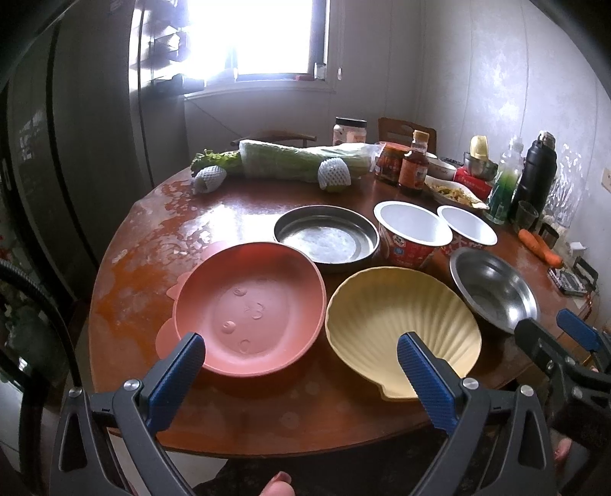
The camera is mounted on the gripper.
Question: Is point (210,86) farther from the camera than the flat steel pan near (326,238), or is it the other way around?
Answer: Of point (210,86) and the flat steel pan near (326,238), the one with the larger depth is point (210,86).

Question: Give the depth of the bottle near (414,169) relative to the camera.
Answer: The depth of the bottle near (414,169) is 0.438 meters.

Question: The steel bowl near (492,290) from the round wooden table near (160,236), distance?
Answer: A straight line from the steel bowl near (492,290) to the round wooden table near (160,236) would be 0.494 meters long.

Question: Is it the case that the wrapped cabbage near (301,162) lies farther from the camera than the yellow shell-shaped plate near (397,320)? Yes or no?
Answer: yes

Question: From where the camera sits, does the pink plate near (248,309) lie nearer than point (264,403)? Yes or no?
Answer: no

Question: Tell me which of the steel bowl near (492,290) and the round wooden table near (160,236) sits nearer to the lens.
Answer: Measured from the camera, the closer of the steel bowl near (492,290) and the round wooden table near (160,236) is the steel bowl.

